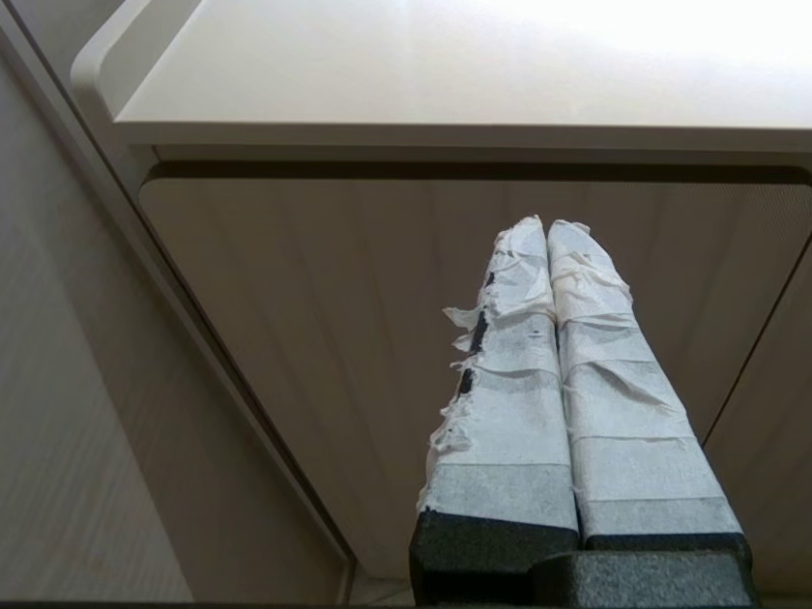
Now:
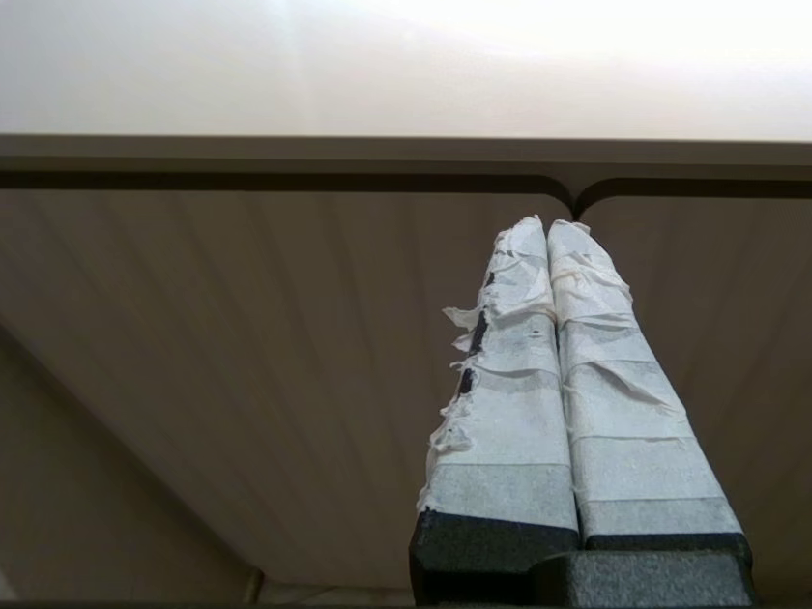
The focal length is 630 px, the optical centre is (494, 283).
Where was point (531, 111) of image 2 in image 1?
[796, 102]
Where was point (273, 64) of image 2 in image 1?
[518, 55]
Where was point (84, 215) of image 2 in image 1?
[325, 205]
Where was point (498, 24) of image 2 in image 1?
[728, 17]
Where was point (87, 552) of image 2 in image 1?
[235, 545]
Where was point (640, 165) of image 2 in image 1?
out of view
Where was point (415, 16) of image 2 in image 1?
[642, 9]
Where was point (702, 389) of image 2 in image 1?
out of view
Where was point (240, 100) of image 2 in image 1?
[499, 90]
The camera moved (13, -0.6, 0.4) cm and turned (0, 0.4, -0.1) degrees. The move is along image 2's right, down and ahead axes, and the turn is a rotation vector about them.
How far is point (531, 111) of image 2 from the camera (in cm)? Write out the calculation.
Same point in image 1: (796, 102)
Lens distortion: small
Without the rotation = (796, 102) rotated by (0, -0.4, 0.1) degrees = (791, 103)
Parallax in x = 791 - 531 = 260 px
Pixels from centre = 791 - 494 = 297 px
Depth = (focal length * move right - pixels from centre * move ahead) / parallax = (630 * 13 - 297 * 0.4) / 260 = (8190 - 118.8) / 260 = 8071.2 / 260 = 31.0 cm
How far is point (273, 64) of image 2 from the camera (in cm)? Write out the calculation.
Same point in image 1: (518, 55)
Lens distortion: small
Without the rotation = (518, 55) rotated by (0, -0.4, 0.1) degrees = (514, 55)
Parallax in x = 514 - 273 = 241 px
Pixels from centre = 514 - 494 = 20 px
Depth = (focal length * move right - pixels from centre * move ahead) / parallax = (630 * 13 - 20 * 0.4) / 241 = (8190 - 8) / 241 = 8182 / 241 = 34.0 cm
